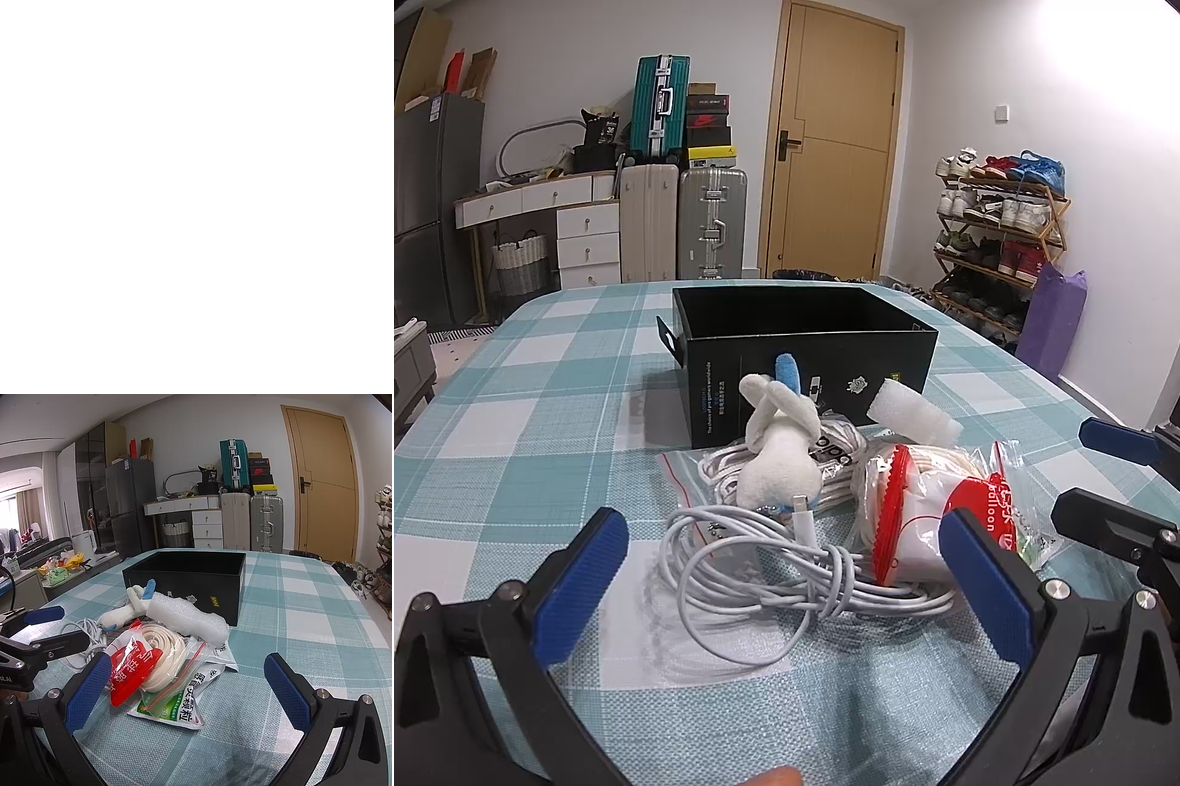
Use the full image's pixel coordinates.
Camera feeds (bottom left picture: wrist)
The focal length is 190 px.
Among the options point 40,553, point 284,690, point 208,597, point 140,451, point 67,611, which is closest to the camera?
point 284,690

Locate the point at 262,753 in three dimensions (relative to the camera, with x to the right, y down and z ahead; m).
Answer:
(0.054, 0.125, 0.094)

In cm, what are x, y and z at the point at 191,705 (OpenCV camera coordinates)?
(-0.3, 9.9, 13.7)

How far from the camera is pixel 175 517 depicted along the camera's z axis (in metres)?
2.345

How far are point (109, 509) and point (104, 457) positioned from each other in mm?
1001

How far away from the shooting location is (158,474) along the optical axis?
2381 mm

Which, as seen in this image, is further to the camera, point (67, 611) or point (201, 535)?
point (201, 535)

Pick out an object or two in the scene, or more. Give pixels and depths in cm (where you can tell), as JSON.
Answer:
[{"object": "white plush rabbit", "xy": [131, 605], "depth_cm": 21.5}, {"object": "open black box", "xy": [194, 578], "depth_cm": 23.5}, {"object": "table", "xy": [315, 605], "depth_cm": 30.2}, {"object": "white foam roll", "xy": [188, 617]}, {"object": "green sachet", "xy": [176, 707], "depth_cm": 13.5}]

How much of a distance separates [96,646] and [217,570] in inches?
9.28

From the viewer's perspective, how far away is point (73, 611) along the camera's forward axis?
325 millimetres

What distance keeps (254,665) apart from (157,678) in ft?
0.359

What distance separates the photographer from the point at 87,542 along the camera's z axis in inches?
44.14

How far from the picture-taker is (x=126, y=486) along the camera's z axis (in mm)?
2172

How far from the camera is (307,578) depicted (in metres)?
0.421

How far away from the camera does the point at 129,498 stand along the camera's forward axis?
88.23 inches

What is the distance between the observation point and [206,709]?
0.142m

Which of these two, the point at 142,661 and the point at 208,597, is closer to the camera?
the point at 142,661

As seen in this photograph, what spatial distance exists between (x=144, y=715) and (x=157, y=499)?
8.520 feet
